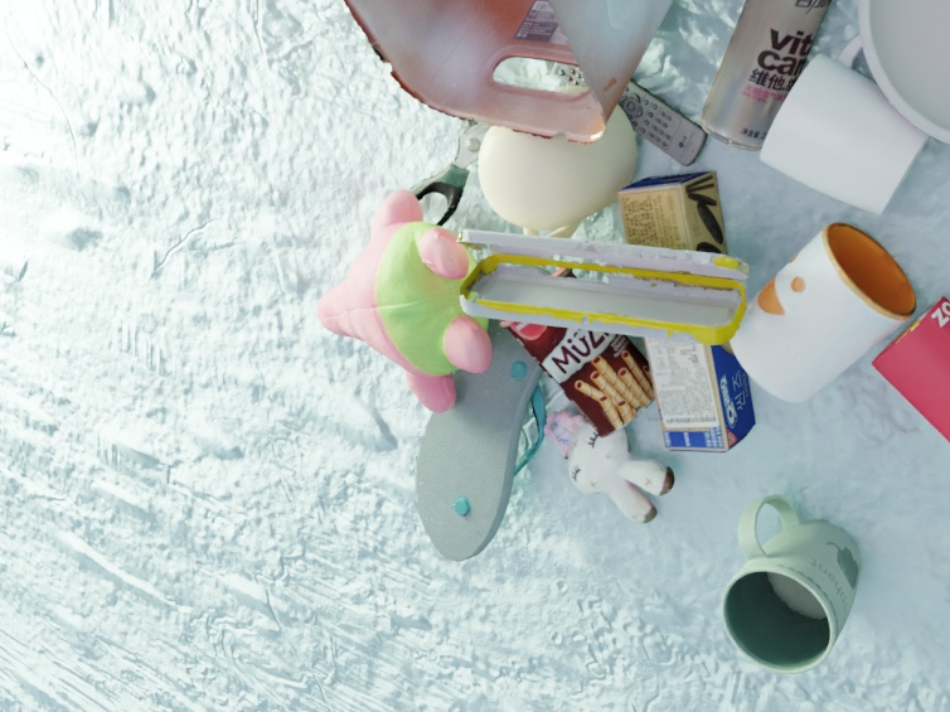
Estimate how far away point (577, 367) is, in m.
0.863
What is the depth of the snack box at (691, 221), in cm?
86.7
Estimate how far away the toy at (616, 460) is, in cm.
95.0
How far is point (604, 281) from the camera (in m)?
0.782
